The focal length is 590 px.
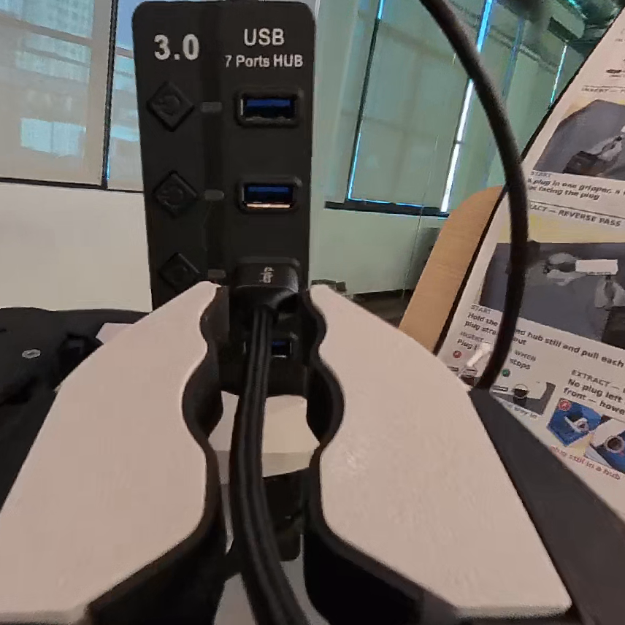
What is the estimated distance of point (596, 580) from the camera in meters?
0.069

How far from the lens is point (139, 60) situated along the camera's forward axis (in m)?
0.143

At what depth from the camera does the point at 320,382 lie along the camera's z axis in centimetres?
10.0

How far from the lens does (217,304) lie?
0.397 ft

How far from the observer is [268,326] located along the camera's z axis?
13.5cm

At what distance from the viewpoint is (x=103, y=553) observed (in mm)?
67

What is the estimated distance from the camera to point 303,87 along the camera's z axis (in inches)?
5.74

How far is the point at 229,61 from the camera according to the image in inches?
5.62

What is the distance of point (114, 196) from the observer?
121.76 inches
